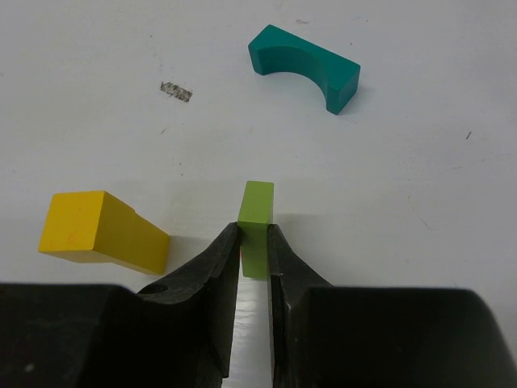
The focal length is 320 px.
- forward distance from the jaw tips along the gripper's pointing direction to the small grey scuff at x=180, y=93: 5.2in
- the small grey scuff at x=180, y=93 left/right of gripper: Left
- L/R of the yellow block at x=90, y=226 w.r.t. gripper: Left
- measured fingertip distance to the lime-green block at x=255, y=214: 0.6in
